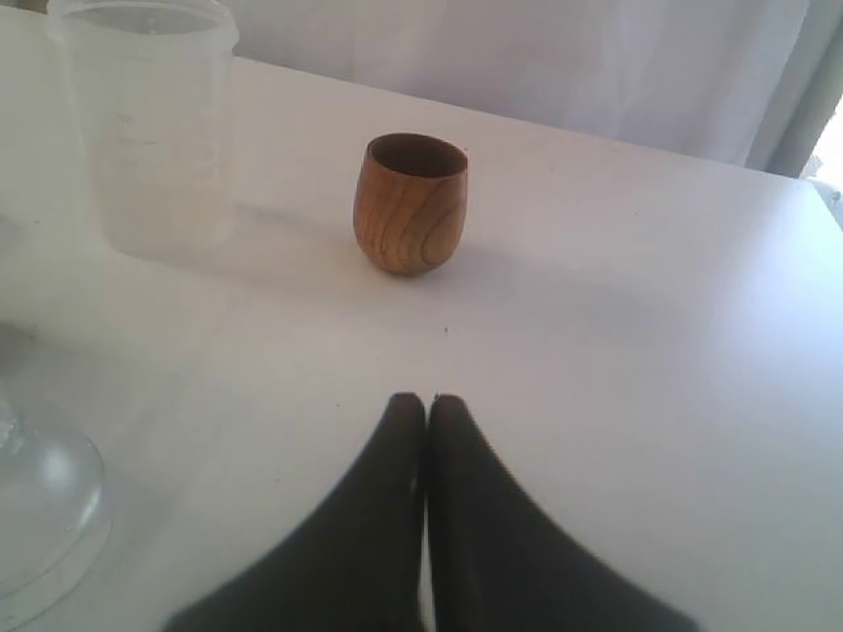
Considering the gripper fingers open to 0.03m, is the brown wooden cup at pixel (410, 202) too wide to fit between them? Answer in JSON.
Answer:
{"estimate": true}
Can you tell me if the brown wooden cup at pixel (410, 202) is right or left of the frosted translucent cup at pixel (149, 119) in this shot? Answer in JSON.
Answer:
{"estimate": "right"}
